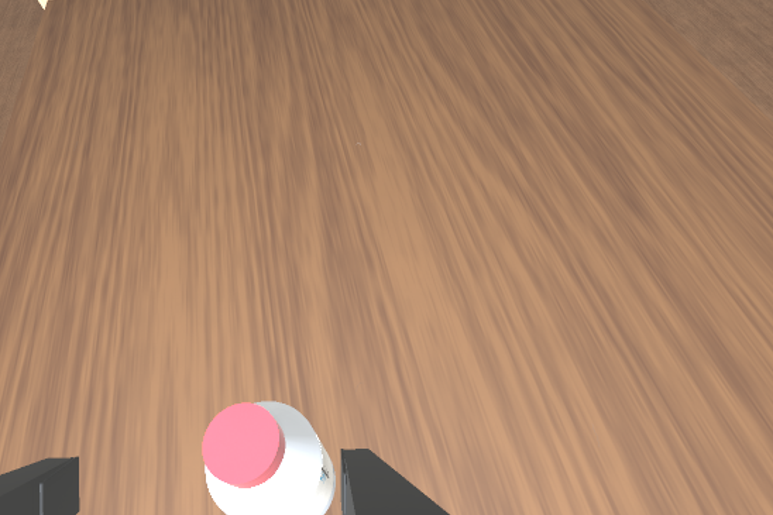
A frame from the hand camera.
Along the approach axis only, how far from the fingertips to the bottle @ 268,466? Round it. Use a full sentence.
The forward distance from the fingertips along the gripper's pointing direction to the bottle @ 268,466 is 4 cm.

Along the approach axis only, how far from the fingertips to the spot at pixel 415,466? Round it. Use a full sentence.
The forward distance from the fingertips along the gripper's pointing direction to the spot at pixel 415,466 is 14 cm.

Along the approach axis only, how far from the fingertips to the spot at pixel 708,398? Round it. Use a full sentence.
The forward distance from the fingertips along the gripper's pointing direction to the spot at pixel 708,398 is 13 cm.

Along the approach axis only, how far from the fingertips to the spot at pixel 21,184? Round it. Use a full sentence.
The forward distance from the fingertips along the gripper's pointing direction to the spot at pixel 21,184 is 31 cm.

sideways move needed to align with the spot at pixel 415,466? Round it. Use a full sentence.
With respect to the gripper tips, the lateral displacement of the spot at pixel 415,466 is 9 cm right.

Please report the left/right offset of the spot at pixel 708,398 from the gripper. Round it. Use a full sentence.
The arm's lateral step to align the jaws with the spot at pixel 708,398 is 27 cm right.

